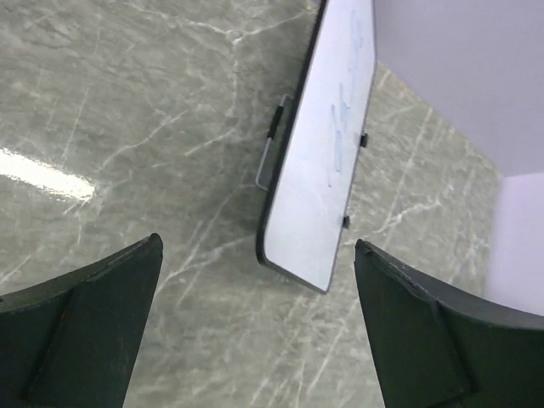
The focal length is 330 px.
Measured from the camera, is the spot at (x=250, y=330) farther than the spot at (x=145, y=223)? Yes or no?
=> Yes
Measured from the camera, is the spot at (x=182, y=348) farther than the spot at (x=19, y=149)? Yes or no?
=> Yes
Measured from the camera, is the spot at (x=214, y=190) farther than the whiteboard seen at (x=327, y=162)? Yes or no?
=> Yes
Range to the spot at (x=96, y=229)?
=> 35.8 cm
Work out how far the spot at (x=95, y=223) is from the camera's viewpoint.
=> 35.8 cm
